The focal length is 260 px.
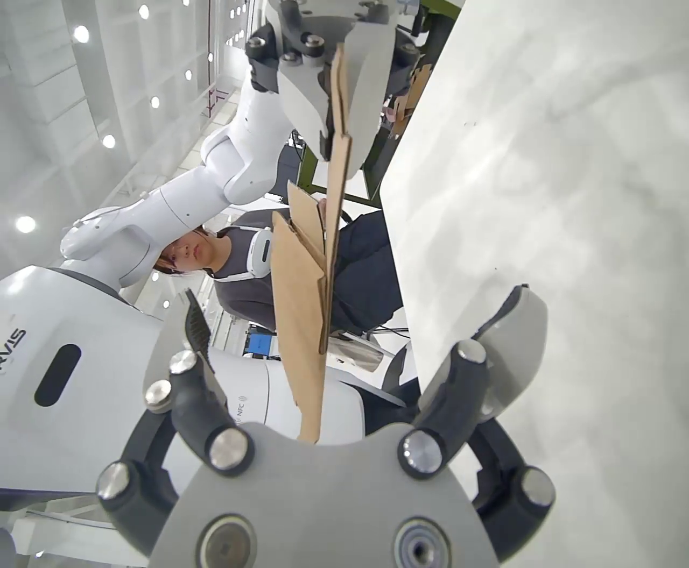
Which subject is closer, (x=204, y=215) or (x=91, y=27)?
(x=204, y=215)

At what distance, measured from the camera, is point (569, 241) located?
194 millimetres

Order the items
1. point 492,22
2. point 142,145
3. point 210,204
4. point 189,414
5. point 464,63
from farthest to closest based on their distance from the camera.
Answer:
point 142,145 > point 210,204 > point 464,63 > point 492,22 > point 189,414

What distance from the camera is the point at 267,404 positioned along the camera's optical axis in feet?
1.304

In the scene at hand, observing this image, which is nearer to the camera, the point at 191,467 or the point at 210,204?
the point at 191,467

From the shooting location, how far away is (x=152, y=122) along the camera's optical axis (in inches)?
199.32

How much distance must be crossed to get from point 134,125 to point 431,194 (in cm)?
645.2

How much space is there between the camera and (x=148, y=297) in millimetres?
4945

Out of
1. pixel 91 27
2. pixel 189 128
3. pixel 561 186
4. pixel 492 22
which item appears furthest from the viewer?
pixel 189 128

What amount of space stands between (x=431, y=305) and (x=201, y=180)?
437mm

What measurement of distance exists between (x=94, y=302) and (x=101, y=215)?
0.604 ft

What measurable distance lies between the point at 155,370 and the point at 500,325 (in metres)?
0.115

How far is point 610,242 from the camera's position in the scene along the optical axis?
165mm

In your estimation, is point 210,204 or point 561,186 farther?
point 210,204

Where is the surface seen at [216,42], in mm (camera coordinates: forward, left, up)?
(5635, 2744, 5338)

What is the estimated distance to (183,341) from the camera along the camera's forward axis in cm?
9.0

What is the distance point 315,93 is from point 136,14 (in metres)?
6.691

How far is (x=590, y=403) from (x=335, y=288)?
73.2 centimetres

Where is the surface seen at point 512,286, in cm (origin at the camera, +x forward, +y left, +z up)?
(24.1, -17.2, -1.4)

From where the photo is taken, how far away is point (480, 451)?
7.8 cm

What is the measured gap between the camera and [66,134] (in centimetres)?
356.9

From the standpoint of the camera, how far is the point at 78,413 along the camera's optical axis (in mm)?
267

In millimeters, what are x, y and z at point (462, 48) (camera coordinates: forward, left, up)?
(366, -197, 343)
